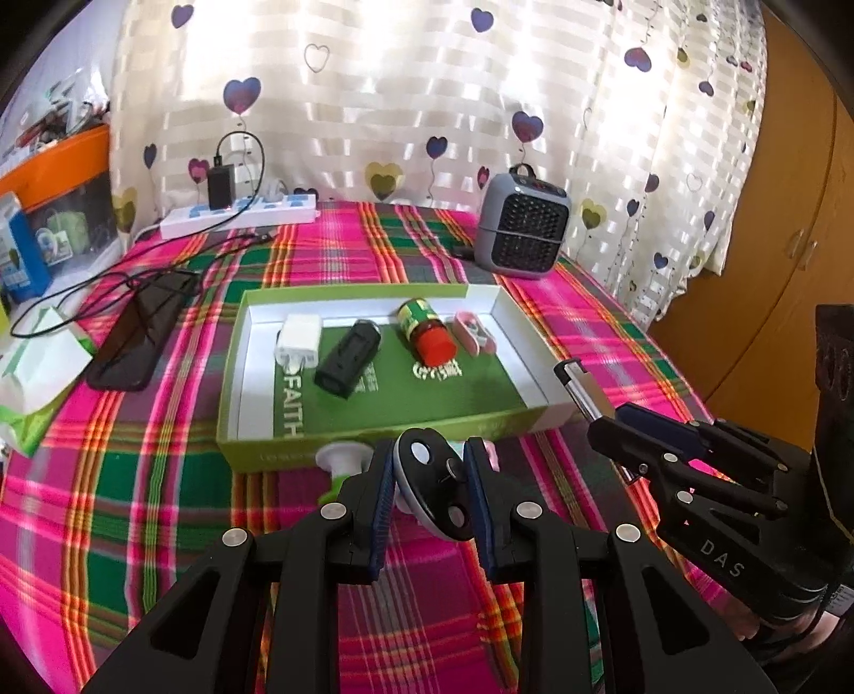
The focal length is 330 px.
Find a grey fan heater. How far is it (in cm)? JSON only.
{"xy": [523, 213], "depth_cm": 34.6}
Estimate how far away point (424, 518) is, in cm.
9.5
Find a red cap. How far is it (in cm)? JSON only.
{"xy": [437, 348], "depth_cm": 24.3}
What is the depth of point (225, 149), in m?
0.381
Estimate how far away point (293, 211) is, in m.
0.412
